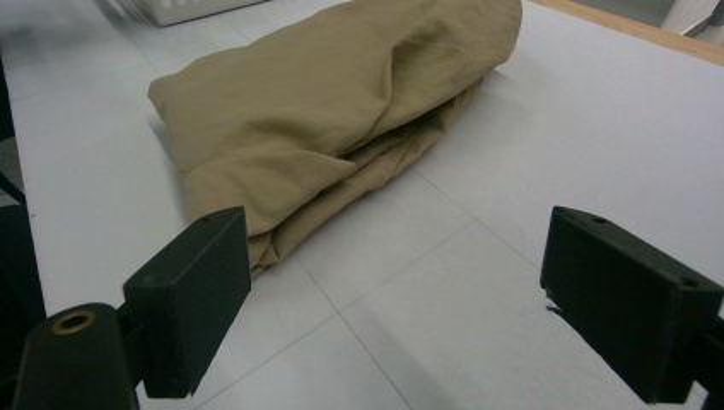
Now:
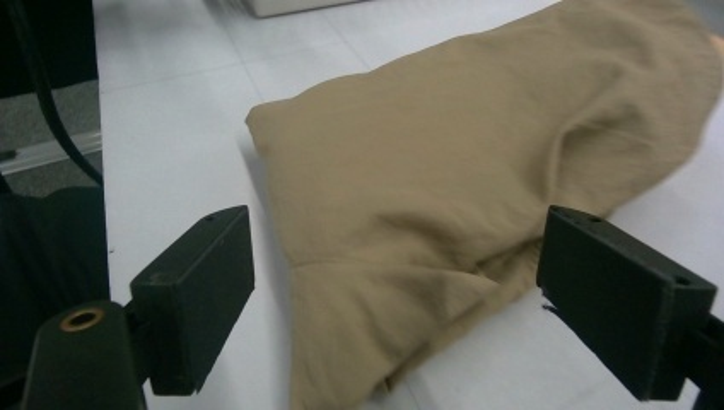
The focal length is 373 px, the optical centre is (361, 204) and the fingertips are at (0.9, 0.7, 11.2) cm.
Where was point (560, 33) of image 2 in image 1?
out of view
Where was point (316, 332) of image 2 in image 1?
[203, 208]
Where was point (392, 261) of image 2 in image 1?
[261, 152]
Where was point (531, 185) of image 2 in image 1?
[376, 92]
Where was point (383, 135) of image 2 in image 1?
[257, 79]
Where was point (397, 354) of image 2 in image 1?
[270, 215]
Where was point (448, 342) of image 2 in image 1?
[327, 222]
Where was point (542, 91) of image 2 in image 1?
[387, 31]
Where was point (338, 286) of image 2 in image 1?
[218, 173]
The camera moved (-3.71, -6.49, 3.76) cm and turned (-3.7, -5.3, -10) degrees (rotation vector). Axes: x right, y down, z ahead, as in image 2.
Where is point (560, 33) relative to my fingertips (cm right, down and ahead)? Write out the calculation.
Same point in image 1: out of view, so can't triangulate
Depth by eye ≈ 22.1 cm
Right of the camera ≈ 12.0 cm
Down from the camera ≈ -10.3 cm
Offset = (right, down, depth) - fingertips = (12.0, -10.3, 22.1) - (0.9, 0.7, 11.2) = (11.1, -11.0, 10.9) cm
Between the fingers? no
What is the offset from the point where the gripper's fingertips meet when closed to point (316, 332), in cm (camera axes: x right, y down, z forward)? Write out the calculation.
Same point in image 1: (203, 208)
Lens distortion: small
Without the rotation = (203, 208) rotated by (3.7, 5.3, 10) degrees = (245, 161)
Shift in y = 161 - 332 = -171 px
Pixels from centre = 161 - 204 = -43 px
Depth = (focal length × move down - pixels from centre × move ahead) / shift = (373 × (-6.49) - (-43) × 3.76) / (-171) = (-2420.77 - (-161.68)) / (-171) = -2259.09 / (-171) = 13.2 cm
Right of the camera = (x - centre x) × depth / focal length = (316 - 361) × 13.2 / 373 = -1.6 cm
Down from the camera = (y - centre y) × depth / focal length = (332 - 204) × 13.2 / 373 = 4.5 cm
Offset = (right, down, depth) - fingertips = (-1.6, 4.5, 13.2) - (0.9, 0.7, 11.2) = (-2.5, 3.8, 2.0) cm
Between the fingers? no
